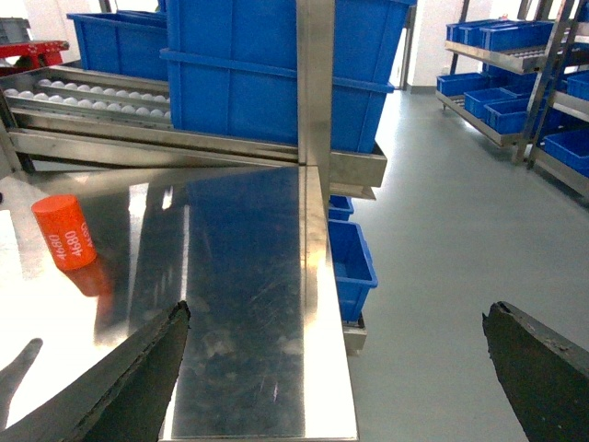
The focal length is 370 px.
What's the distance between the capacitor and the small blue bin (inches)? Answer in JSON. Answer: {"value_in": 38.2}
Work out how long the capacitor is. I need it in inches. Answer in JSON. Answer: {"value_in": 3.7}
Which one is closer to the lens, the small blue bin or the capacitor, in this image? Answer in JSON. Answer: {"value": "capacitor"}
